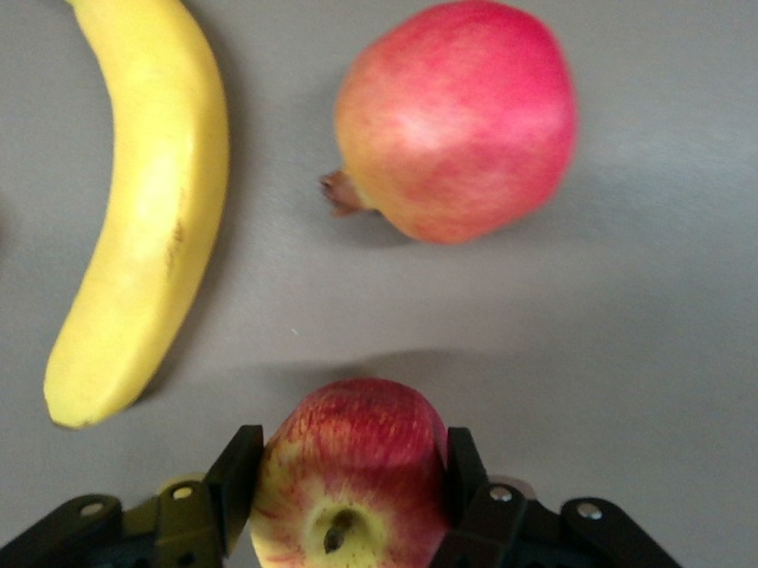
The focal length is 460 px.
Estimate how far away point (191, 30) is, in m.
0.16
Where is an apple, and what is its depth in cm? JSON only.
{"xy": [349, 473], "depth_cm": 12.4}
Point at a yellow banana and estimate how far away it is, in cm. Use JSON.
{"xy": [148, 200], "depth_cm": 16.1}
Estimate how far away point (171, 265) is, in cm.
16.8
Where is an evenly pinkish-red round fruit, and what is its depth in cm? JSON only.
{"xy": [456, 117], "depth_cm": 12.1}
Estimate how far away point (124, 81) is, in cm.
15.9
